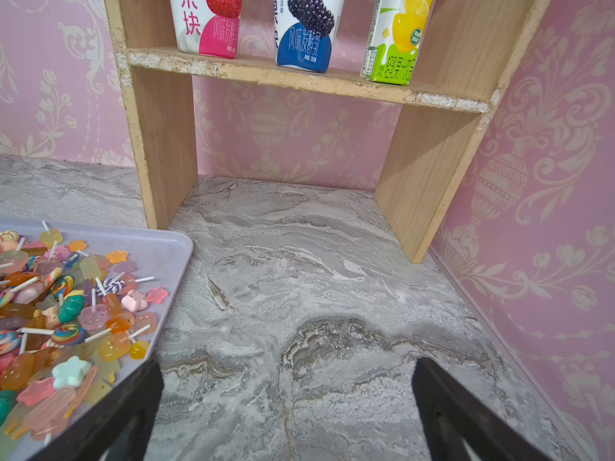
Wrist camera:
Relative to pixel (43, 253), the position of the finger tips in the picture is lower.
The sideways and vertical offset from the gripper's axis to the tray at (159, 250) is 16.8cm to the left and 9.3cm down.
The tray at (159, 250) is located 30.0cm from the end effector's fingertips.
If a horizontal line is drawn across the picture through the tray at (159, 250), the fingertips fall below it.
